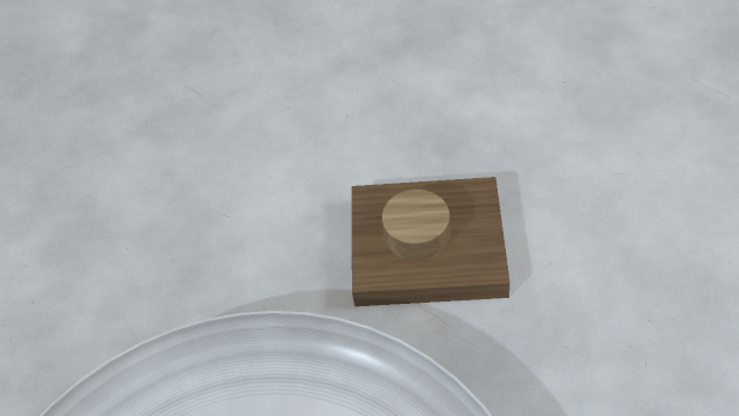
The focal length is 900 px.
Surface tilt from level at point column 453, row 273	0°
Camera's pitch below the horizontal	52°
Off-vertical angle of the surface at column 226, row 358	59°
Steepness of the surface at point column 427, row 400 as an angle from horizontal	33°
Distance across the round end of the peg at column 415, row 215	4 cm
